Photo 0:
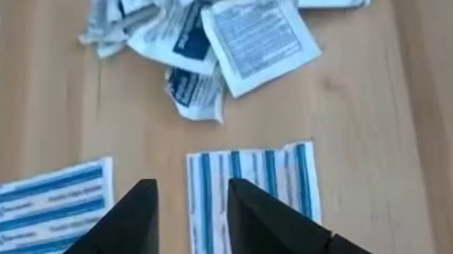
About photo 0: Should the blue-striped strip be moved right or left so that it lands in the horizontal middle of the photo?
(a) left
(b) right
b
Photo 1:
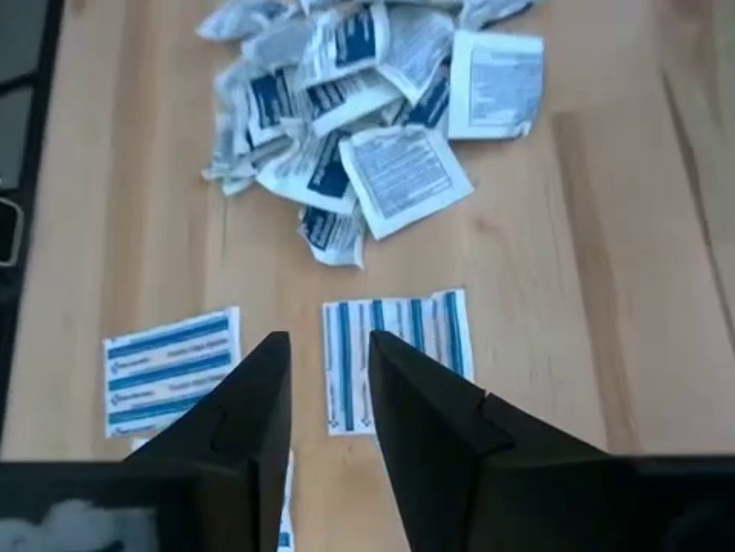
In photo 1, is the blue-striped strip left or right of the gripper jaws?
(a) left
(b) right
a
